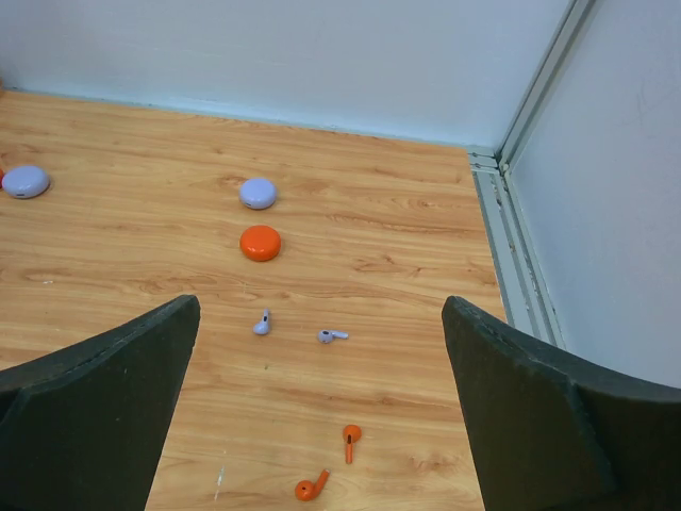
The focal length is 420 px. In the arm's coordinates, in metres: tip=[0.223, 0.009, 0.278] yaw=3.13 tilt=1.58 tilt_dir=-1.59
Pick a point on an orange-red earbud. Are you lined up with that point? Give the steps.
Orange-red earbud: pixel (309, 490)
Where the gripper would land if lowered straight down: (292, 481)
Offset right in the image ≈ 0.013 m
Offset up in the image ≈ -0.008 m
Image right, in the arm's axes = (cos(yaw), sin(yaw)) = (cos(3.13), sin(3.13)) = (-1.000, 0.012)
Image up, in the arm's axes = (-sin(yaw), cos(yaw)) = (-0.012, -1.000)
Move = offset right × image right + offset up × image up = 0.013 × (-1.000, 0.012) + (-0.008) × (-0.012, -1.000) = (-0.013, 0.008) m
Target = tip + move = (0.223, 0.009) + (-0.013, 0.008) = (0.210, 0.017) m
Length of the move = √((-0.013)² + 0.008²) = 0.015 m
Lined up (within 0.02 m)? 0.015 < 0.02, so yes
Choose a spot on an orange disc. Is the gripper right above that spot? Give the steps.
Orange disc: pixel (261, 242)
Where the gripper would land if lowered straight down: (292, 481)
Offset right in the image ≈ -0.055 m
Offset up in the image ≈ 0.251 m
Image right, in the arm's axes = (cos(yaw), sin(yaw)) = (cos(3.13), sin(3.13)) = (-1.000, 0.012)
Image up, in the arm's axes = (-sin(yaw), cos(yaw)) = (-0.012, -1.000)
Move = offset right × image right + offset up × image up = -0.055 × (-1.000, 0.012) + 0.251 × (-0.012, -1.000) = (0.052, -0.252) m
Target = tip + move = (0.223, 0.009) + (0.052, -0.252) = (0.275, -0.243) m
Length of the move = √(0.052² + (-0.252)²) = 0.257 m
Lined up (within 0.02 m)? 0.257 ≥ 0.02, so no
